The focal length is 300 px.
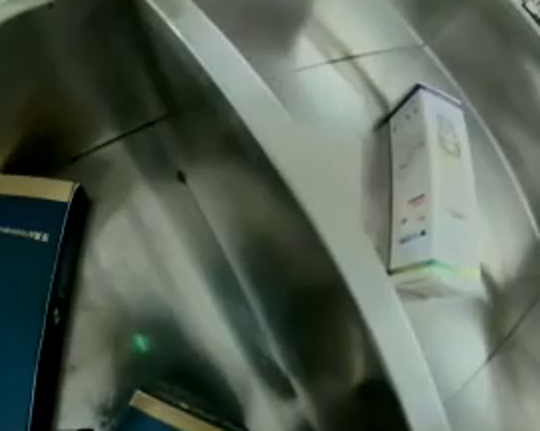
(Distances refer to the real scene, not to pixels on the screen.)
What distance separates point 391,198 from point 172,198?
11.6 cm

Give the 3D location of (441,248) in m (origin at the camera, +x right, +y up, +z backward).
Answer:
(0.076, -0.011, -0.132)

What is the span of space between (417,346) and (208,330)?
0.09 meters

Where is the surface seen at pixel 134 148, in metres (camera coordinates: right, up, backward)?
(-0.063, 0.035, -0.137)

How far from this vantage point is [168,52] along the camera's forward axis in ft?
0.27

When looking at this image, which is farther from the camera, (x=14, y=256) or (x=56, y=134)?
(x=56, y=134)

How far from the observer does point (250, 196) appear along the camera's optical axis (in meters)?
0.08

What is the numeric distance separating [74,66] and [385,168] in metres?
0.16

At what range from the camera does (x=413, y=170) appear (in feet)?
0.52

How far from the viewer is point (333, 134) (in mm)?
180

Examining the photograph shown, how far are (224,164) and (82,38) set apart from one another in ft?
0.21

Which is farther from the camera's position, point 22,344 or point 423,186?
point 423,186

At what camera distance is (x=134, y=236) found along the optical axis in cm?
12.5

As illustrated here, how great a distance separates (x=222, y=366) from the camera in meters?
0.12

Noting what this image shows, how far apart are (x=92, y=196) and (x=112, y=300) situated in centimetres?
5.1

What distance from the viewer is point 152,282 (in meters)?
0.12

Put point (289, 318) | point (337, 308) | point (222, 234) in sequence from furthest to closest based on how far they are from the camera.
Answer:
1. point (222, 234)
2. point (289, 318)
3. point (337, 308)

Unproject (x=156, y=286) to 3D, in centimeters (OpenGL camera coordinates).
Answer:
(-4.9, -3.0, -12.1)

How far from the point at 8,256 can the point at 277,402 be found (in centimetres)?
13.3

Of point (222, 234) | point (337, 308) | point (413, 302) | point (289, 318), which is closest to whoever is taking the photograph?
point (337, 308)

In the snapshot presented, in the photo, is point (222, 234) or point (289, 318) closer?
point (289, 318)

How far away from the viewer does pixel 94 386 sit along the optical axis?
9.8 cm

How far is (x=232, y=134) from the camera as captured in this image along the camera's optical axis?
0.07 metres
